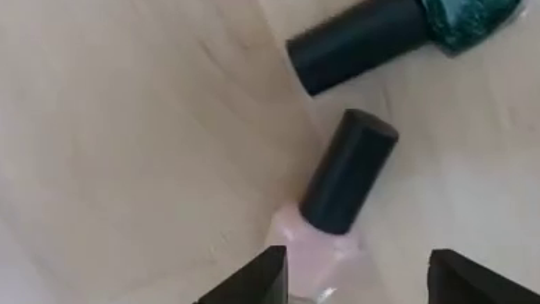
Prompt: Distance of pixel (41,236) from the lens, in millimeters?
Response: It's 151 mm away.

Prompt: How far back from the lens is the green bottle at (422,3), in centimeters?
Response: 10.2 cm or so.

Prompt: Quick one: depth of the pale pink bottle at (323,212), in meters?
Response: That's 0.115 m.

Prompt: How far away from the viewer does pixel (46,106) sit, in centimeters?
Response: I'd estimate 13.6 cm.

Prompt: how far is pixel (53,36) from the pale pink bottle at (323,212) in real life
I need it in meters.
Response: Just about 0.086 m.

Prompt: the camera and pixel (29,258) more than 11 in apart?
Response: no

